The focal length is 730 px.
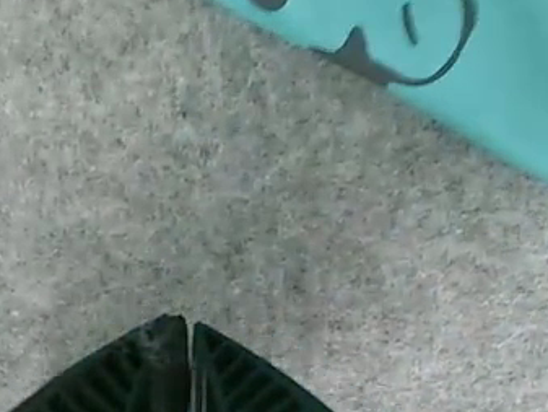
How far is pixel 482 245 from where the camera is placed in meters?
0.215

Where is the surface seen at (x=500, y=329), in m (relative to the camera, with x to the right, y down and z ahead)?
(0.069, 0.038, 0.228)

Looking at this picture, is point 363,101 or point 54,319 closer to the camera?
point 363,101

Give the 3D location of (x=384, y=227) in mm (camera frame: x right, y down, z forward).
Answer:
(32, 6, 212)

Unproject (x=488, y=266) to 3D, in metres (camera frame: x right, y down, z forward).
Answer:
(0.063, 0.018, 0.218)

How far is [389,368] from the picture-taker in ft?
0.771

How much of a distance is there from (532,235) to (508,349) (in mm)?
41

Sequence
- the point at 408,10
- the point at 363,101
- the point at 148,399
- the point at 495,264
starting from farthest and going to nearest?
the point at 495,264
the point at 363,101
the point at 408,10
the point at 148,399

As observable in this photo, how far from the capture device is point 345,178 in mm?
205

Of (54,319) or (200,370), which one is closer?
(200,370)

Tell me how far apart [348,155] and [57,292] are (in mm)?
99

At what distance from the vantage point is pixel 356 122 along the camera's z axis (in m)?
0.198

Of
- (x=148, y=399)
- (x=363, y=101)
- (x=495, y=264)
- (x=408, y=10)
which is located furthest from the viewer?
(x=495, y=264)

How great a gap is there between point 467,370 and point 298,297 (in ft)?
0.197

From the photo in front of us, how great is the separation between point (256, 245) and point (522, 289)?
0.080 meters

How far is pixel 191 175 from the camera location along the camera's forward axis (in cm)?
20.5

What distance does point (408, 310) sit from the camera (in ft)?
0.738

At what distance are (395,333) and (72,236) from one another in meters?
0.103

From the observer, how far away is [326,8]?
168 millimetres

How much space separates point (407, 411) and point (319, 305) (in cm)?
5.1

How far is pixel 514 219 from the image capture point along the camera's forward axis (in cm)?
21.1

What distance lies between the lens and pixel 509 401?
24.1 centimetres

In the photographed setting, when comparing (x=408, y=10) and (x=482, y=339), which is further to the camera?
(x=482, y=339)
